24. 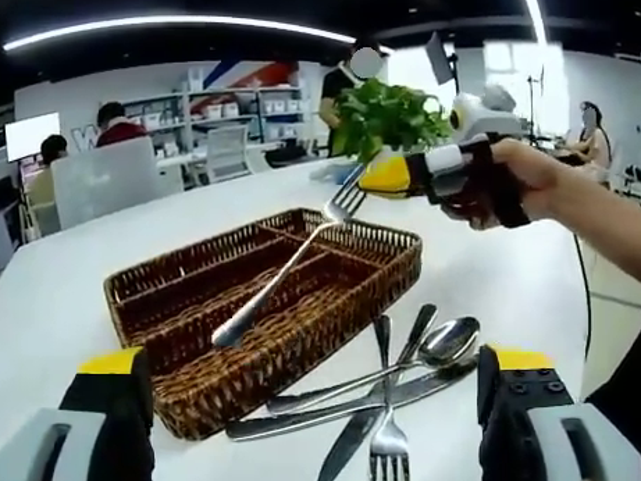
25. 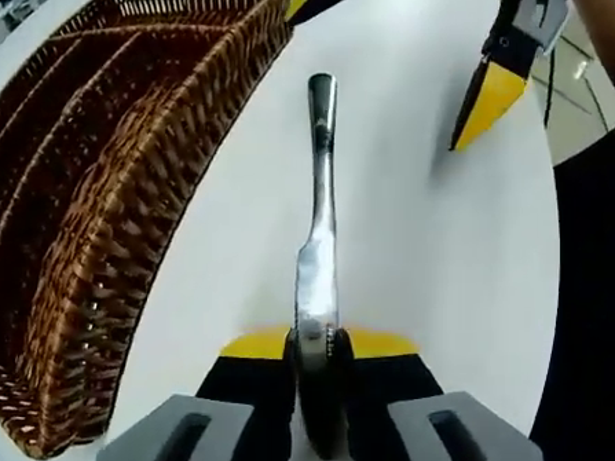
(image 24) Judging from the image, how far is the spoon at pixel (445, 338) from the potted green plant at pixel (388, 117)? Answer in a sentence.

It's about 0.581 m.

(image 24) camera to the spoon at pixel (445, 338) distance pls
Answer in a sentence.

The camera is 0.242 m from the spoon at pixel (445, 338).

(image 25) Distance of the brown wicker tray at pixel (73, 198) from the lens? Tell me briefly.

Estimated at 0.143 m.

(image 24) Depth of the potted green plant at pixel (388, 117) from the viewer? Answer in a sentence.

The depth is 0.669 m.

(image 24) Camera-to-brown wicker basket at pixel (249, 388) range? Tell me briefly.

Maybe 0.196 m.

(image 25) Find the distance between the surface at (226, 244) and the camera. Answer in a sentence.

That's 0.144 m.

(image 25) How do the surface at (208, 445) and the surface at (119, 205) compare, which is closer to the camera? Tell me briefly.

Should be the surface at (208, 445).

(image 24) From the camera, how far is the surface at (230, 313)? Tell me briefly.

Estimated at 0.273 m.

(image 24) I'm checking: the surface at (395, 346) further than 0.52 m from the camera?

No.

